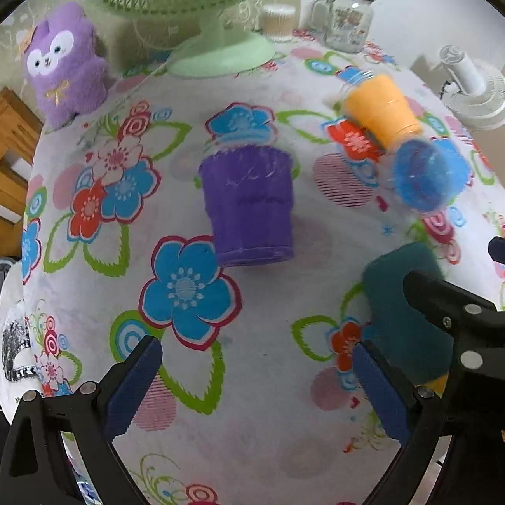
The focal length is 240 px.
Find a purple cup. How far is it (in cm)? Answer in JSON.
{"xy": [247, 181], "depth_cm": 13.8}
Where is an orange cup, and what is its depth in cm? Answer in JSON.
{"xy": [377, 102], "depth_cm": 17.6}
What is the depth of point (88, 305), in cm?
18.8
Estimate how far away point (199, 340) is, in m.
0.18
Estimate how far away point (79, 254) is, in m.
0.20
